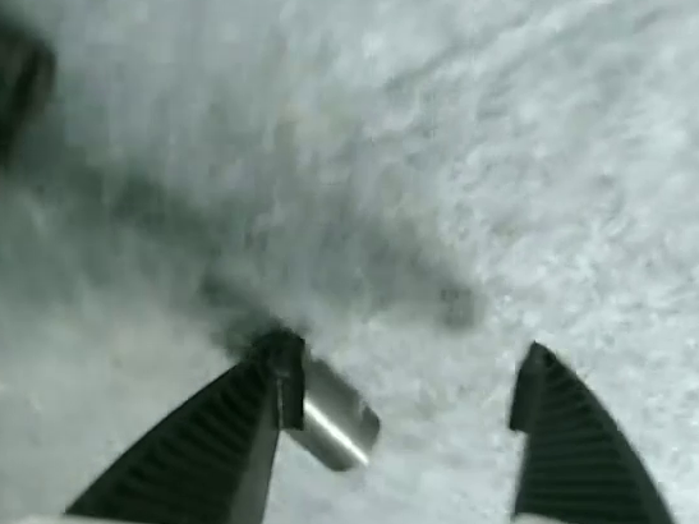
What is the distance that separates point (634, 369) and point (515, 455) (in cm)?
3.8

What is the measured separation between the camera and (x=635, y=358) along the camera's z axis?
0.455 feet

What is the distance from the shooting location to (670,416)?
0.15 metres

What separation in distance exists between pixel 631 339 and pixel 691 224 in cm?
3.0

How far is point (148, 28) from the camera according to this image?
10.6 cm

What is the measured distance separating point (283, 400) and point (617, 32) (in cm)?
9.2

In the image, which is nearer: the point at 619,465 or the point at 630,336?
the point at 619,465

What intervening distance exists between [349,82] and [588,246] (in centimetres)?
6.2

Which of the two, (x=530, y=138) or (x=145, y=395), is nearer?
(x=530, y=138)

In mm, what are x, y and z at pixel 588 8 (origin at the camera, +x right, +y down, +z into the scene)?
(42, -45, 102)

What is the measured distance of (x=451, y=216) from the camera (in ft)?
0.40

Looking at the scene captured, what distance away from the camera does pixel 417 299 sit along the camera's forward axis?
0.13 metres

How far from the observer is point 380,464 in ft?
0.52

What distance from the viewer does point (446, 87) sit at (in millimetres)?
109

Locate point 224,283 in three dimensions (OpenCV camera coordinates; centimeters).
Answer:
(-2.8, 0.5, 13.1)

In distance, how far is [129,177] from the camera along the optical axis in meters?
0.12

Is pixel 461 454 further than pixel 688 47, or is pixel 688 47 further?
pixel 461 454

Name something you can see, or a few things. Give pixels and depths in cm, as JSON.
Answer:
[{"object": "smooth silvery cylinder", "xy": [332, 417], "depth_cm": 13.8}]
